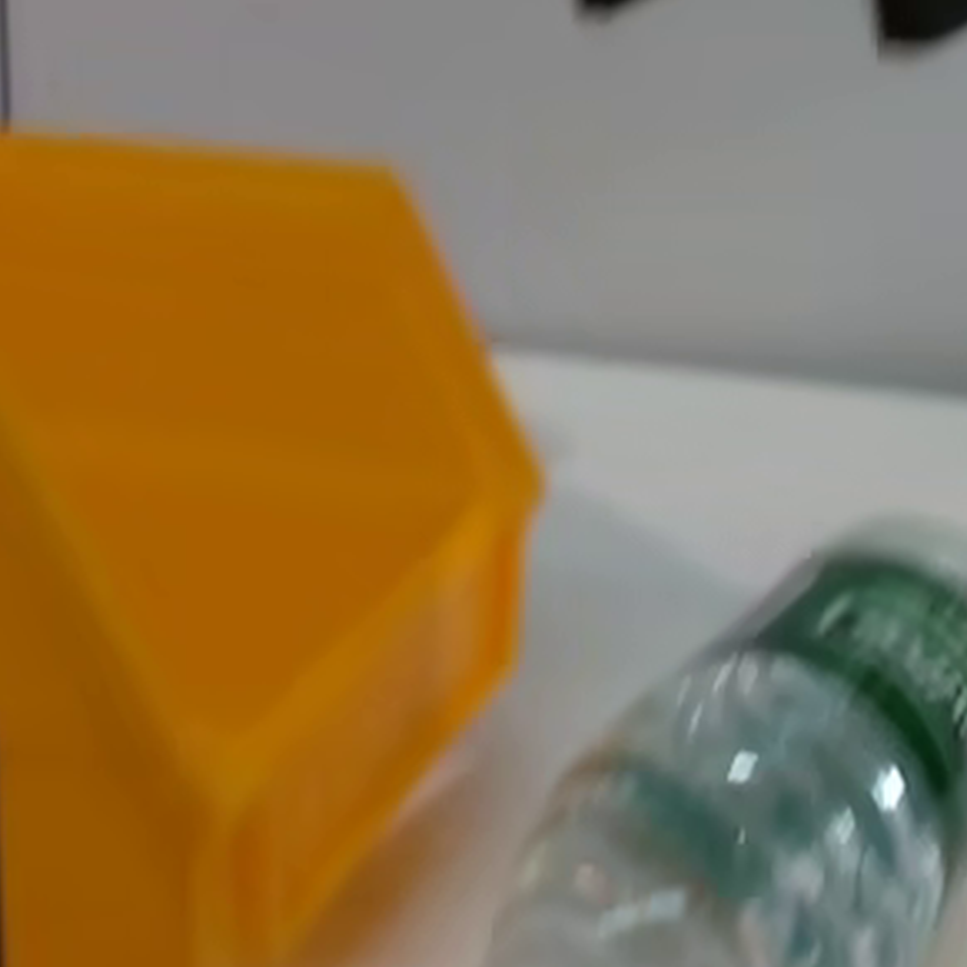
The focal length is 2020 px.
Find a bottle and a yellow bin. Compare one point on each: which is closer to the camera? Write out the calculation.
Bottle: pixel (739, 872), depth ≈ 30.1 cm
Yellow bin: pixel (114, 443), depth ≈ 42.0 cm
Depths: 30.1 < 42.0
Closer: bottle
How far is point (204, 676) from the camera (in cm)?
41.9
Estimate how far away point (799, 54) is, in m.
0.670
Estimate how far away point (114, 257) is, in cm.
41.4
